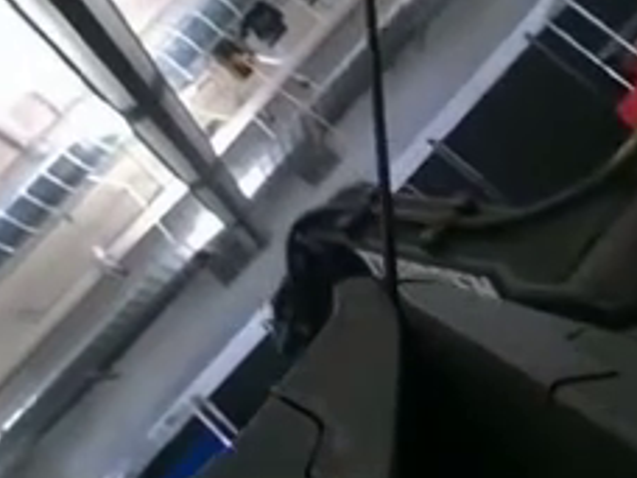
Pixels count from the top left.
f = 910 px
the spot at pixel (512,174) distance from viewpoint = 4.57 m.
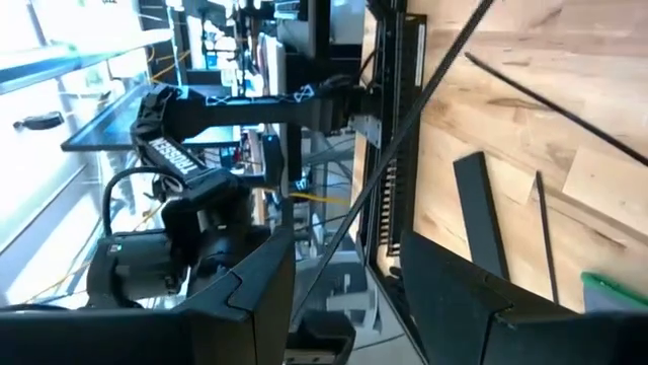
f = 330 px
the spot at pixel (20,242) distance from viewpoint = 2.94 m.
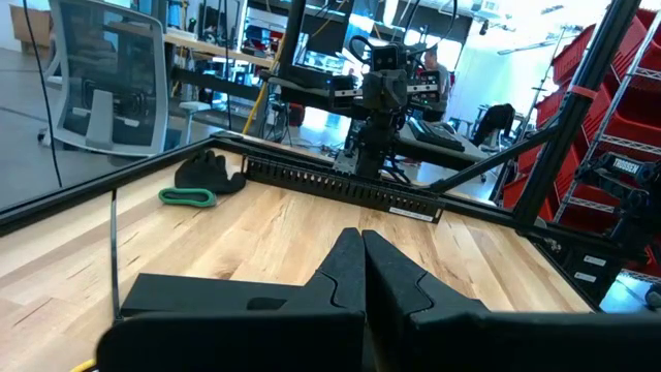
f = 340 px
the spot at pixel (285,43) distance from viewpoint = 1.07 m.
